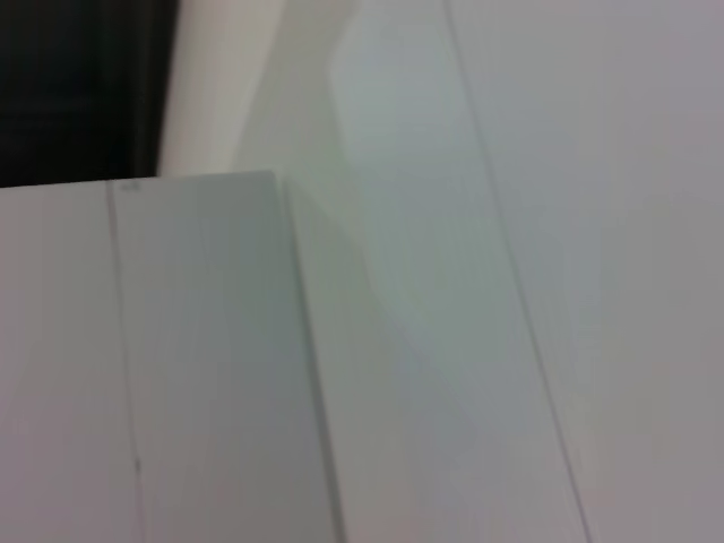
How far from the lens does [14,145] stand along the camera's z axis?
13.323 feet

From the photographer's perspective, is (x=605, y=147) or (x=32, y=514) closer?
(x=605, y=147)

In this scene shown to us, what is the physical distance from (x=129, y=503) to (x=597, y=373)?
1032 millimetres

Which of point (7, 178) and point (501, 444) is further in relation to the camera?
point (7, 178)

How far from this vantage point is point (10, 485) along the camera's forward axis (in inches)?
50.44

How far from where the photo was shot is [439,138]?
82.2cm

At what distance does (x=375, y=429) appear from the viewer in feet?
3.718

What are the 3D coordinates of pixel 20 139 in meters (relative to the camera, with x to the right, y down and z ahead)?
(-2.048, -0.791, 4.066)

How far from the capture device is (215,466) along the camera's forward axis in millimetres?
1365

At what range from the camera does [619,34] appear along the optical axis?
53.8 centimetres

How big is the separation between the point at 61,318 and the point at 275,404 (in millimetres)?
464

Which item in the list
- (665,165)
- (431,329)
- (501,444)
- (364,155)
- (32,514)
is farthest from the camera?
(32,514)

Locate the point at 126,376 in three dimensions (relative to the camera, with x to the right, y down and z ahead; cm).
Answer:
(-48.8, 20.5, 138.5)

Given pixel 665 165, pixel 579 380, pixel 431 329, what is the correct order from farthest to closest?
pixel 431 329 > pixel 579 380 > pixel 665 165

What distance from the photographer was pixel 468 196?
768mm

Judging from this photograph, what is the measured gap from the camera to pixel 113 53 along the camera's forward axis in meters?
4.089

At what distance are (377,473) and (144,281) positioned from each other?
65.8 cm

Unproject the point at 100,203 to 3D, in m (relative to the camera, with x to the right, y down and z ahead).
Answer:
(-0.579, -0.153, 1.485)

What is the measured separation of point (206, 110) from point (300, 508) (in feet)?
4.946

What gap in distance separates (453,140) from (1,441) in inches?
41.33

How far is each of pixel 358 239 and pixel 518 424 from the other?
51.0 cm

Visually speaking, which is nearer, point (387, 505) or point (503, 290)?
point (503, 290)

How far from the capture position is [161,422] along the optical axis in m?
1.370
